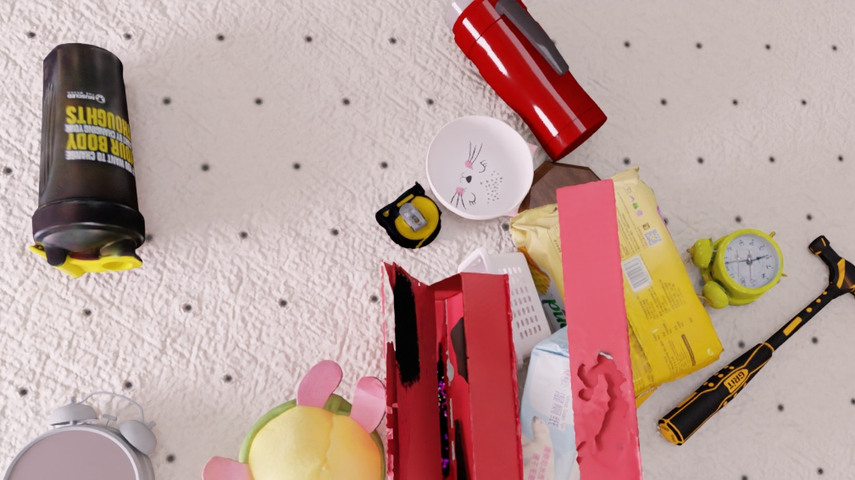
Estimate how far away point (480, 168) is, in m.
0.818
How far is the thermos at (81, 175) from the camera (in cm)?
75.3
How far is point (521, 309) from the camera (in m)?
0.785
